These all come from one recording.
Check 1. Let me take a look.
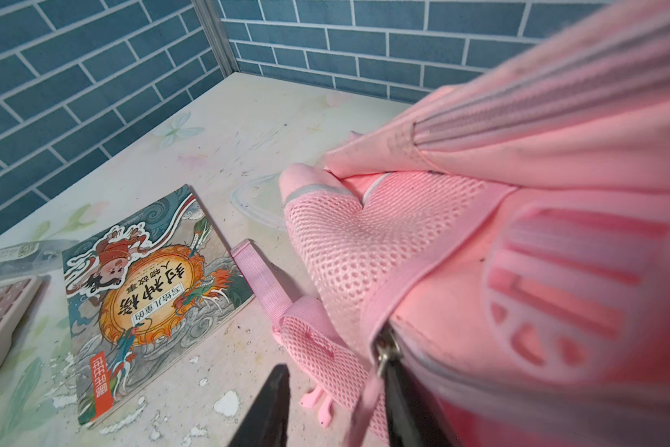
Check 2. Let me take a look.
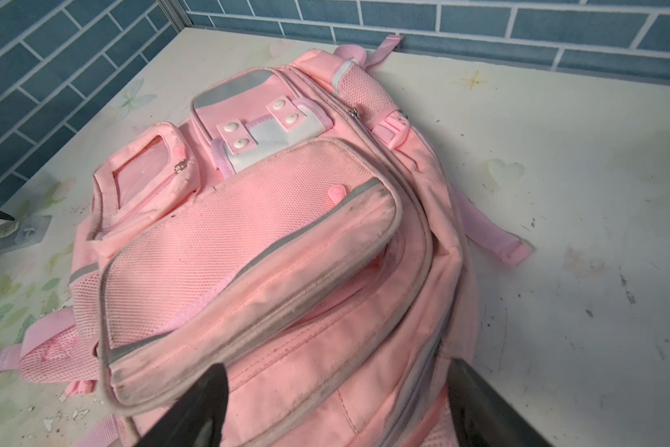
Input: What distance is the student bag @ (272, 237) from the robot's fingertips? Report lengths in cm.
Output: 11.9
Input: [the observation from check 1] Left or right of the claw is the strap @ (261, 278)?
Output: left
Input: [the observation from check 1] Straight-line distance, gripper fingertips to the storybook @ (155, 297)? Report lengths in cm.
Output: 29.8
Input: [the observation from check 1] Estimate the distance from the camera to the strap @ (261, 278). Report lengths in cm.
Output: 30.3
